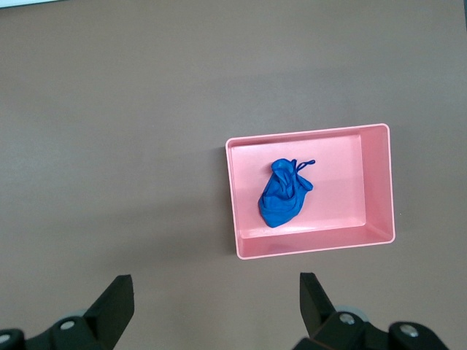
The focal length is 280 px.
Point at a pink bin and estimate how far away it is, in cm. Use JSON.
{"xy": [347, 211], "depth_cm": 64.9}
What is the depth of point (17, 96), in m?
0.614
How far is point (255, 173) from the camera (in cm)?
63.8
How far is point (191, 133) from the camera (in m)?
0.627
